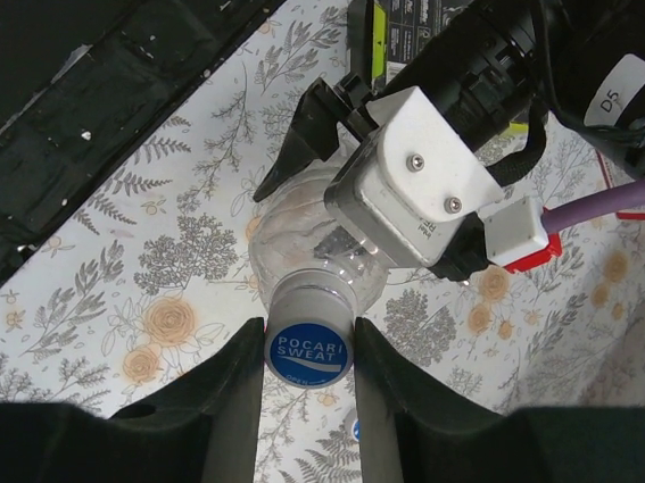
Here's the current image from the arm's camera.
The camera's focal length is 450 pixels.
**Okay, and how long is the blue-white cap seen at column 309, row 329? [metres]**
About 0.038m

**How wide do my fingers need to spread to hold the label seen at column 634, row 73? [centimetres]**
About 1.2cm

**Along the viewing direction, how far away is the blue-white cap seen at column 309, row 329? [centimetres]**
About 13.3cm

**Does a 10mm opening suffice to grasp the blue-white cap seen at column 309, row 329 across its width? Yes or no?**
No

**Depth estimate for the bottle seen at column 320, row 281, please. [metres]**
About 0.146m

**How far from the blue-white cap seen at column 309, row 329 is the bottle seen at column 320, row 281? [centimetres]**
About 2.0cm

